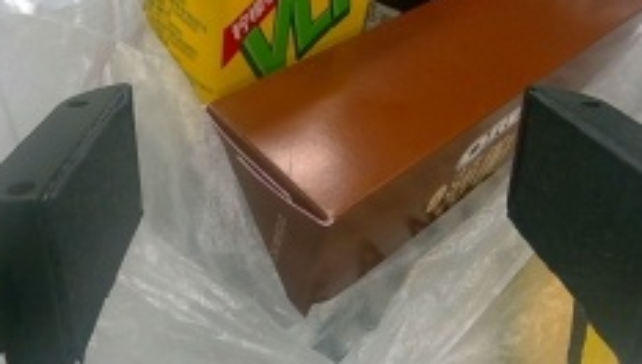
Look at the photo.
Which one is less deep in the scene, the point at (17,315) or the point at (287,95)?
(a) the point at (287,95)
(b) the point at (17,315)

(b)

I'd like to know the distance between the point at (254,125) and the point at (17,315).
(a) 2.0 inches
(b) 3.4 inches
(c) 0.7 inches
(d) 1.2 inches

(b)

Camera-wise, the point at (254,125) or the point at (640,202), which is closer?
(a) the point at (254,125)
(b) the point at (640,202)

(b)

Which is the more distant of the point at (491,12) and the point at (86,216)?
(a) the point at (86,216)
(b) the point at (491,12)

(b)

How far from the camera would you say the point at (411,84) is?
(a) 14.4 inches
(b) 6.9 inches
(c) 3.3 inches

(b)

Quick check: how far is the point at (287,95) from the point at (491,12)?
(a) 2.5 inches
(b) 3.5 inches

(b)

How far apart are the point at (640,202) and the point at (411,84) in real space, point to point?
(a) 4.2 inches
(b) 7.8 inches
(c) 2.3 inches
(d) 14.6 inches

(a)

